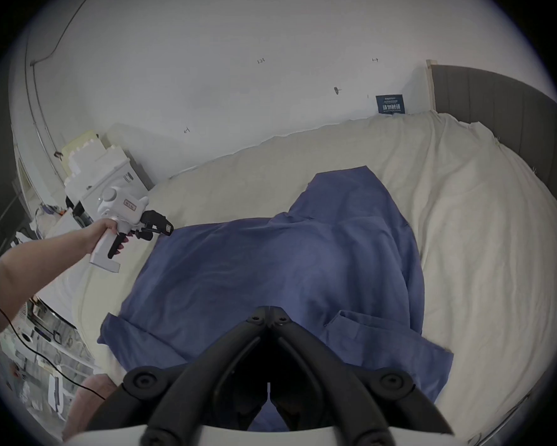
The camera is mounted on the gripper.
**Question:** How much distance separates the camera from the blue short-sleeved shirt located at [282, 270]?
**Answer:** 25 centimeters

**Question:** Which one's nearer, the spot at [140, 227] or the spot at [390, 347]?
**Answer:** the spot at [390, 347]

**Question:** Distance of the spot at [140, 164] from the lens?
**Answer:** 123 centimeters

